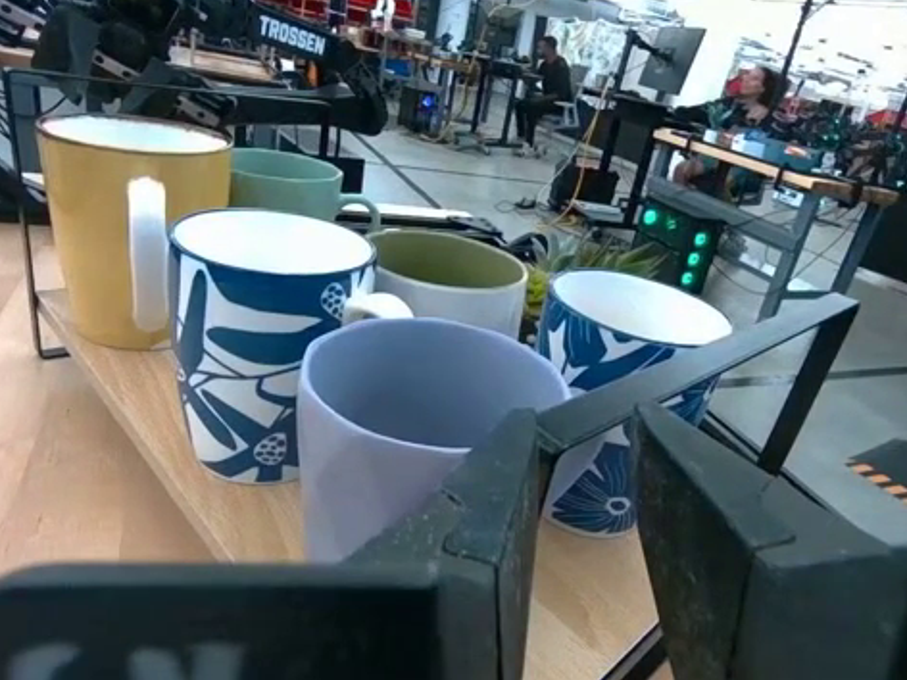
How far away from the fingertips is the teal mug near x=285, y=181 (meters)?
The straight-line distance between the gripper tips and the teal mug near x=285, y=181 is 0.343 m.
